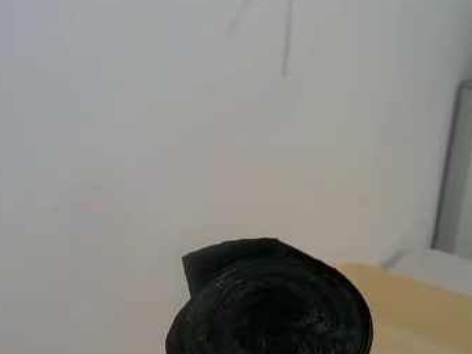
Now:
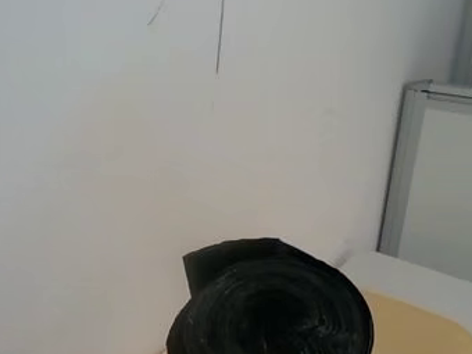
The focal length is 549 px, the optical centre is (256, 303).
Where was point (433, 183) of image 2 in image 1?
out of view
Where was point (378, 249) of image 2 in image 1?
[433, 246]
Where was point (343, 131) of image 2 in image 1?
[399, 130]
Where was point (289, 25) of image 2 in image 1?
[349, 31]
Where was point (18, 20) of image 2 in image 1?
[122, 36]
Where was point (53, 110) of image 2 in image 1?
[146, 113]
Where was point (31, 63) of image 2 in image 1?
[130, 72]
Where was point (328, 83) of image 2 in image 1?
[385, 85]
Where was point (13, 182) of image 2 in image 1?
[112, 176]
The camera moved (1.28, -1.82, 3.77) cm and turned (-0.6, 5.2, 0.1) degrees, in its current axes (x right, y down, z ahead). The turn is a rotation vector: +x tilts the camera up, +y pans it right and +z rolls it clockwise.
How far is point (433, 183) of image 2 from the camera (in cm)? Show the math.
Match in image 1: out of view, so can't triangulate
Depth ≈ 94.4 cm
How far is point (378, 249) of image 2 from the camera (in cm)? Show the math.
Match in image 1: (433, 246)
Lens distortion: small
With the camera's turn undone = (433, 246) rotated by (0.6, -5.2, -0.1) degrees = (379, 241)
Disparity in y = 241 − 249 = -8 px, too small to triangulate
Depth ≈ 104.2 cm
